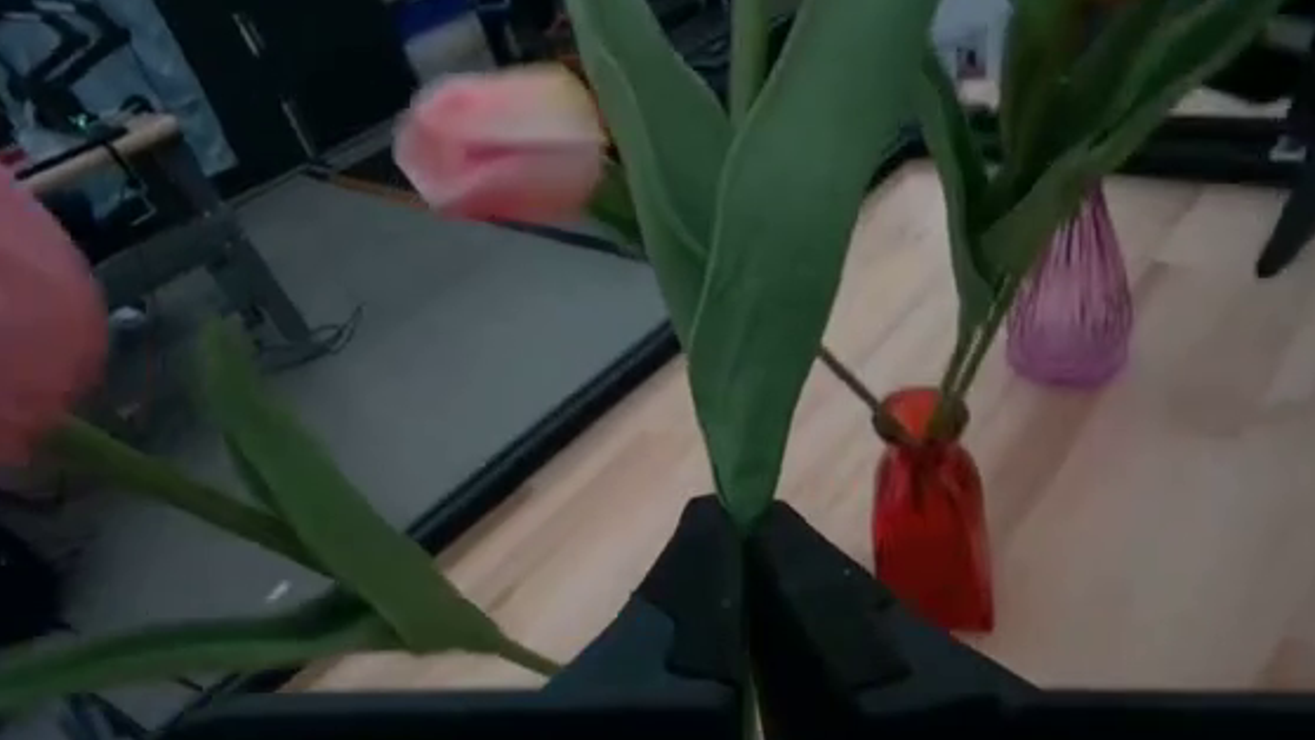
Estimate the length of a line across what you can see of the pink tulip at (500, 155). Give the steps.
Physical span: about 3.3 cm
Edges: (489, 73), (509, 218)
Span in pixels = sqrt((509 - 489)^2 + (218 - 73)^2) = 146 px
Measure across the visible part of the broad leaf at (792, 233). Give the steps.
Physical span: about 1.8 cm
Edges: (719, 208), (845, 252)
Span in pixels = sqrt((845 - 719)^2 + (252 - 208)^2) = 133 px
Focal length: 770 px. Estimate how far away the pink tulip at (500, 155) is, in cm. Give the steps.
Distance = focal length * physical span / span in pixels = 770 * 3.3 / 146 = 17.4 cm
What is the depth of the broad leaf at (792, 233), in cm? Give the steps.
Distance = focal length * physical span / span in pixels = 770 * 1.8 / 133 = 10.4 cm
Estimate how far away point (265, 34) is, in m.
3.87
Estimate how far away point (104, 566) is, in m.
1.93
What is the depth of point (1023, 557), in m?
0.37
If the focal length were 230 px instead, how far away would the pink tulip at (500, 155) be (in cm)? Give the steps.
Distance = focal length * physical span / span in pixels = 230 * 3.3 / 146 = 5.2 cm
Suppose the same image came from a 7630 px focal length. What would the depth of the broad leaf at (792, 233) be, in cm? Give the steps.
Distance = focal length * physical span / span in pixels = 7630 * 1.8 / 133 = 103.3 cm
